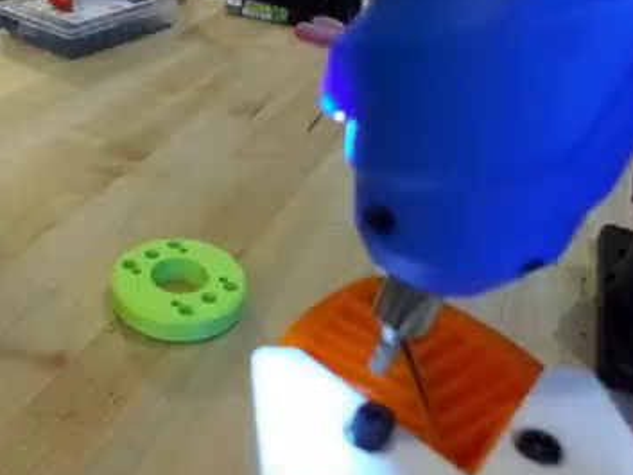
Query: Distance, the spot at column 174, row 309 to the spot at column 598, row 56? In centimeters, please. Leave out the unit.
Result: 33
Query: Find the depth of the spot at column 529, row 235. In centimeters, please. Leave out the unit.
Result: 10
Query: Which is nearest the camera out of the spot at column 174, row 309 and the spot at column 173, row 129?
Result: spot at column 174, row 309
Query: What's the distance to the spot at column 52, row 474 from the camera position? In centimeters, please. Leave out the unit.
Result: 30
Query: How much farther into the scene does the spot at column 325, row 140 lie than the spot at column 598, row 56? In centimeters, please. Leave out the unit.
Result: 57
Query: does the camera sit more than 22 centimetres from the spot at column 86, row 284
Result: yes
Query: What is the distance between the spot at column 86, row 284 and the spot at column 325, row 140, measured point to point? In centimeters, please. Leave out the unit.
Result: 32
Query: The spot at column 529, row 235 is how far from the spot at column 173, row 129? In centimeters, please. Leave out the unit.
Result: 56
